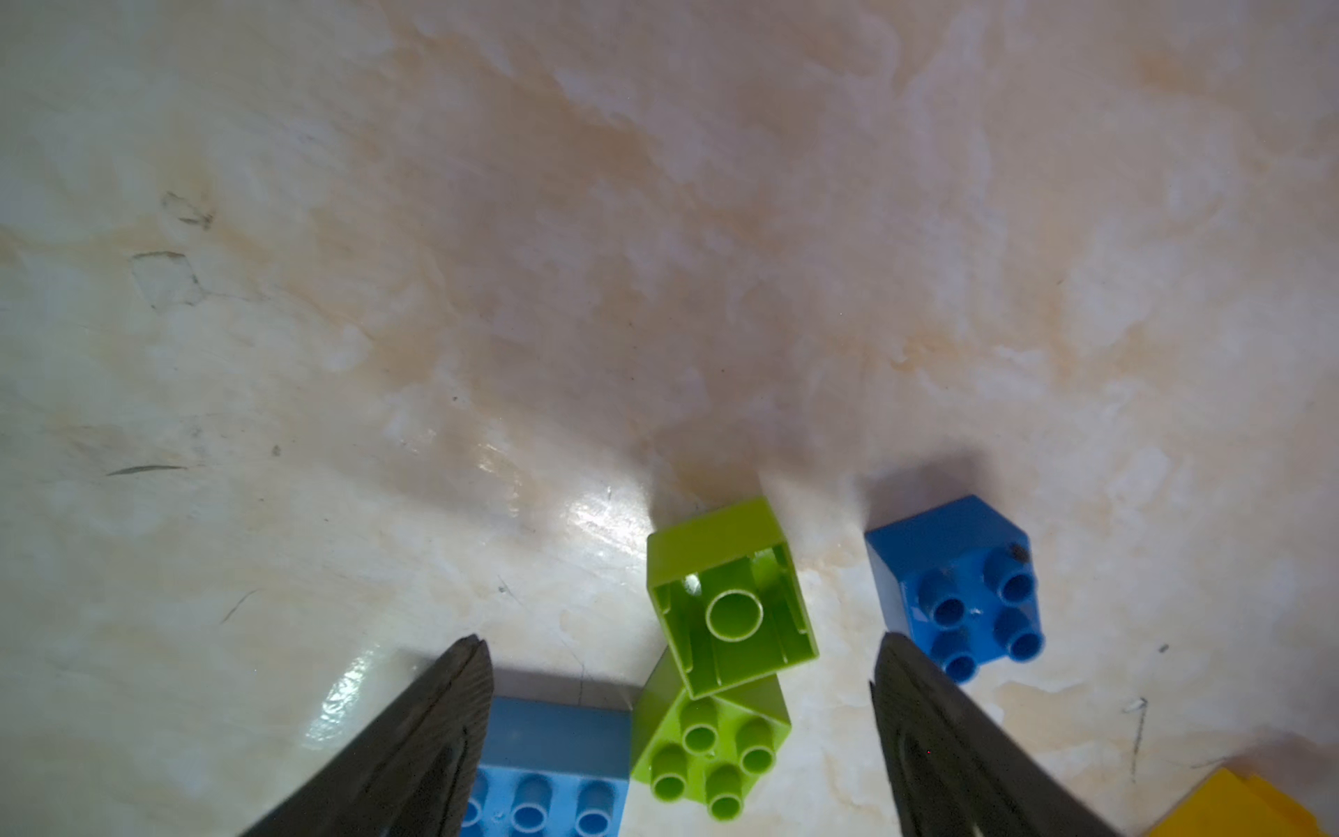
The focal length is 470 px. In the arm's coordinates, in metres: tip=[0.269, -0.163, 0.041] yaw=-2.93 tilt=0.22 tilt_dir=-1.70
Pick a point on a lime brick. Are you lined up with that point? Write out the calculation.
Lime brick: at (732, 602)
Where the gripper would land: (671, 629)
Error right in the picture ≈ 0.015 m
Error up in the picture ≈ 0.001 m
Picture right, in the arm's axes = (cos(yaw), sin(yaw)) = (cos(-2.93), sin(-2.93)) = (-0.978, -0.210)
Picture up, in the arm's axes = (-sin(yaw), cos(yaw)) = (0.210, -0.978)
Move = error right · picture right + error up · picture up = 0.015 · (-0.978, -0.210) + 0.001 · (0.210, -0.978) = (-0.014, -0.004) m
Target = tip + move = (0.269, -0.163) + (-0.014, -0.004) = (0.255, -0.167) m
Length of the move = √((-0.014)² + (-0.004)²) = 0.015 m
Lined up (within 0.02 m)? 0.015 < 0.02, so yes
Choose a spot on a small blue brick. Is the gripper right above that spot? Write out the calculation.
Small blue brick: at (957, 586)
Where the gripper would land: (671, 629)
Error right in the picture ≈ 0.068 m
Error up in the picture ≈ 0.005 m
Picture right, in the arm's axes = (cos(yaw), sin(yaw)) = (cos(-2.93), sin(-2.93)) = (-0.978, -0.210)
Picture up, in the arm's axes = (-sin(yaw), cos(yaw)) = (0.210, -0.978)
Move = error right · picture right + error up · picture up = 0.068 · (-0.978, -0.210) + 0.005 · (0.210, -0.978) = (-0.065, -0.019) m
Target = tip + move = (0.269, -0.163) + (-0.065, -0.019) = (0.204, -0.182) m
Length of the move = √((-0.065)² + (-0.019)²) = 0.068 m
Lined up (within 0.02 m)? 0.068 ≥ 0.02, so no
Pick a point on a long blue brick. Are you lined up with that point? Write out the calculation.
Long blue brick: at (551, 776)
Where the gripper would land: (671, 629)
Error right in the picture ≈ -0.031 m
Error up in the picture ≈ -0.044 m
Picture right, in the arm's axes = (cos(yaw), sin(yaw)) = (cos(-2.93), sin(-2.93)) = (-0.978, -0.210)
Picture up, in the arm's axes = (-sin(yaw), cos(yaw)) = (0.210, -0.978)
Move = error right · picture right + error up · picture up = -0.031 · (-0.978, -0.210) + (-0.044) · (0.210, -0.978) = (0.021, 0.050) m
Target = tip + move = (0.269, -0.163) + (0.021, 0.050) = (0.290, -0.113) m
Length of the move = √(0.021² + 0.050²) = 0.054 m
Lined up (within 0.02 m)? 0.054 ≥ 0.02, so no
